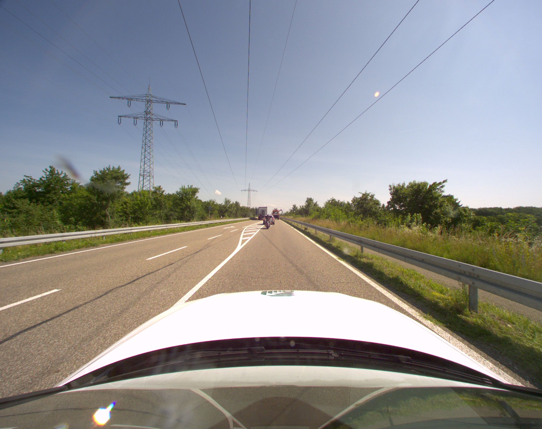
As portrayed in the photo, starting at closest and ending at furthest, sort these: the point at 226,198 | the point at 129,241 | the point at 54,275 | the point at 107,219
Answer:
the point at 54,275 < the point at 129,241 < the point at 107,219 < the point at 226,198

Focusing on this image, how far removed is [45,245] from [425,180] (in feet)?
98.3

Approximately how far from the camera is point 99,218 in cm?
2016

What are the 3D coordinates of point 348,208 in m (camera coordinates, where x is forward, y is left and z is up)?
(41.84, -15.21, 0.93)

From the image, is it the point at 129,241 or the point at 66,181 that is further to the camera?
the point at 66,181

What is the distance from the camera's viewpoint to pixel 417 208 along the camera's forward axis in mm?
20698

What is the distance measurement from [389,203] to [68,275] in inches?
1089

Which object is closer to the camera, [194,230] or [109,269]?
[109,269]

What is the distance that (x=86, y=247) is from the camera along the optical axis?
956 centimetres

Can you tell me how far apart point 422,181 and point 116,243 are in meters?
26.2

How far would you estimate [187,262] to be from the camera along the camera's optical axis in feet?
21.7

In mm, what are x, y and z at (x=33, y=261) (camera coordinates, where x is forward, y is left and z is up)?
(6879, 8168, -1610)

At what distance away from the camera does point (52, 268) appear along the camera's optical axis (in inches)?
237

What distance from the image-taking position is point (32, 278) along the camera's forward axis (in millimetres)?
5091

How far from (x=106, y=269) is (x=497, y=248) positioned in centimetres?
1187

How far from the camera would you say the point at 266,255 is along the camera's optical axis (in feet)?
25.4

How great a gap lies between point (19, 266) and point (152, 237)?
8069 millimetres

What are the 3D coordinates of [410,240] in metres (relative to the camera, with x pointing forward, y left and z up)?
(9.27, -6.21, -1.25)

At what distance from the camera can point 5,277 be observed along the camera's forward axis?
5102 millimetres

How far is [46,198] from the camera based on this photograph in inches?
1050

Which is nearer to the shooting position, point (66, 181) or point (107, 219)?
point (107, 219)

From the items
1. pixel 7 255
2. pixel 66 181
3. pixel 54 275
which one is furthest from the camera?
pixel 66 181

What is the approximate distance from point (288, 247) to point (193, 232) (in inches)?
453
